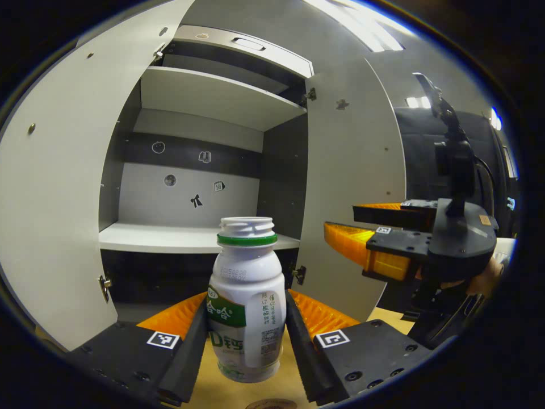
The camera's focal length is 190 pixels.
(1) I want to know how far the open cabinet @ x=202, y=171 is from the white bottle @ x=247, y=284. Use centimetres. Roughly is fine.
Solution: Somewhere around 54 cm.
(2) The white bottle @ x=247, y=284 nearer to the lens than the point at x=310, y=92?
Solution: Yes.
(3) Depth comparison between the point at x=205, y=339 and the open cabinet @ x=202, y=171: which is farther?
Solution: Probably the open cabinet @ x=202, y=171.
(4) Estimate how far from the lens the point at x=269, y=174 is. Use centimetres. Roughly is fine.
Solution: The depth is 62 cm.
